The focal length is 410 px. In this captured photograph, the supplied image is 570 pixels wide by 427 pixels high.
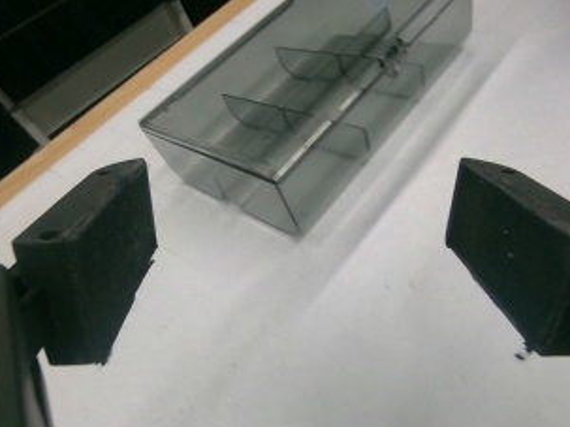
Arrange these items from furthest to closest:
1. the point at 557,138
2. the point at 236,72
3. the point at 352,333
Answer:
1. the point at 236,72
2. the point at 557,138
3. the point at 352,333

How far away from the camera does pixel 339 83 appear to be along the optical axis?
0.278m

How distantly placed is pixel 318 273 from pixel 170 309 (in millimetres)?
79

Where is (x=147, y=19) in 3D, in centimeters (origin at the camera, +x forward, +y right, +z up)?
(167.1, -56.9, 80.2)

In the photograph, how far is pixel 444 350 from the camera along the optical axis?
153 millimetres

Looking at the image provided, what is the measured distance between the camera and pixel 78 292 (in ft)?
0.234

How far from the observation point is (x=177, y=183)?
0.279 meters

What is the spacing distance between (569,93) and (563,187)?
0.224ft

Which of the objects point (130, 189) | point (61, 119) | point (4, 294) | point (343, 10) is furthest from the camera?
point (61, 119)

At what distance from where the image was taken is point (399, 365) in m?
0.154

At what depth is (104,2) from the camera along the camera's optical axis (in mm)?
1535

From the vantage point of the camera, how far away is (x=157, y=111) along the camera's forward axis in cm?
25.3

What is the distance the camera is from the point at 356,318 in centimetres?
17.2

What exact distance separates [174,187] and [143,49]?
1.650 m

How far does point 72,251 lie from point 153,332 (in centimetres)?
14.7

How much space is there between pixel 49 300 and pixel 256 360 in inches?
4.62

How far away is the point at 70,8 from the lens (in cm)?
145.6

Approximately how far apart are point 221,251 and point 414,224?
4.02 inches

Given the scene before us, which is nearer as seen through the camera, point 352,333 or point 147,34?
point 352,333

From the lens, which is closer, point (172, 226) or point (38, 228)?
point (38, 228)

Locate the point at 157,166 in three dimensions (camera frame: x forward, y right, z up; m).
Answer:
(0.301, -0.095, 0.035)

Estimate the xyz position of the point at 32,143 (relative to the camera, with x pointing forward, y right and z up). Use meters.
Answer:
(1.482, -0.928, 0.256)

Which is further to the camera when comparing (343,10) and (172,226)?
(343,10)
